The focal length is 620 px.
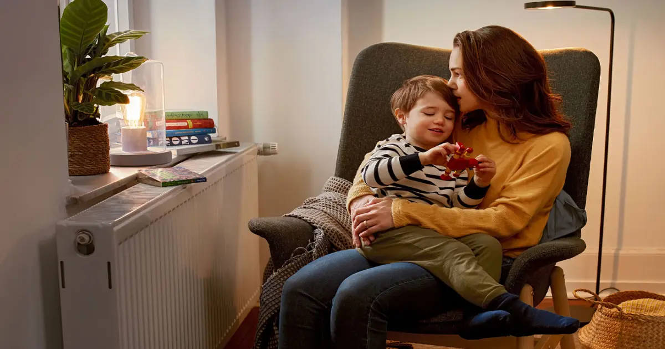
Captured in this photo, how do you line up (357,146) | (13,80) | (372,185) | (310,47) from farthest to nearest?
(310,47), (357,146), (372,185), (13,80)

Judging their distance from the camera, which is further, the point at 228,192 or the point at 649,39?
the point at 649,39

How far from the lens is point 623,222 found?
2.67 meters

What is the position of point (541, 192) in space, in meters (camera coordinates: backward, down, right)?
(-1.50, 0.04, 0.50)

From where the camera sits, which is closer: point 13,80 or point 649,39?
point 13,80

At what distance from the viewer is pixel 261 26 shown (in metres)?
2.46

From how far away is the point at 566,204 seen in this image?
5.18 ft

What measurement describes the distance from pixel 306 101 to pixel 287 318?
1.28 m

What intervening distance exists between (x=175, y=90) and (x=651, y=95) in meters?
1.93

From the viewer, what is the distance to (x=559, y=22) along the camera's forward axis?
8.34ft

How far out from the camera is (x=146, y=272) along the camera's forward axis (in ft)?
4.33

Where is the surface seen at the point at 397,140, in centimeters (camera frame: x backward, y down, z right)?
(-163, -9, 17)

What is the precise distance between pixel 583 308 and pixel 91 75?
194cm

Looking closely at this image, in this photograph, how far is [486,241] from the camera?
1431 mm

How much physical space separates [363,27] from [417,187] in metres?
1.25

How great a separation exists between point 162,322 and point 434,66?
1086 mm

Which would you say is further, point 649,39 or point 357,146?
point 649,39

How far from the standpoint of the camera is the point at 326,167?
8.33 ft

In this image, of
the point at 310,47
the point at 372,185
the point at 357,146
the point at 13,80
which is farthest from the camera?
the point at 310,47

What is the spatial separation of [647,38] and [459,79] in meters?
1.37

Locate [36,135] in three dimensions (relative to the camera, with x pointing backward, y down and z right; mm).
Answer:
(-1162, -73, -553)

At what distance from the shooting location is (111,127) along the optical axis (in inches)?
81.3

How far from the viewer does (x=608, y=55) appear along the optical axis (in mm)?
2570
